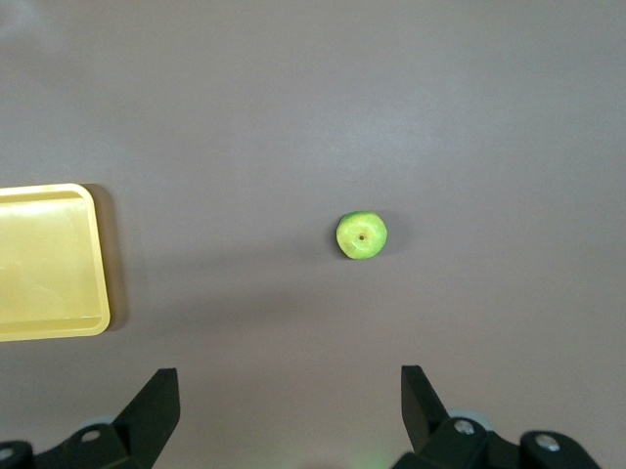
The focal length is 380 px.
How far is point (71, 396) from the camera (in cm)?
70.4
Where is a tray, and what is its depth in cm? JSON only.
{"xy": [53, 287], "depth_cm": 66.9}
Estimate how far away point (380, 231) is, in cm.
58.6
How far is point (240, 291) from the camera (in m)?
0.668
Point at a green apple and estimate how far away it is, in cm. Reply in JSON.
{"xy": [362, 230], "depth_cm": 58.6}
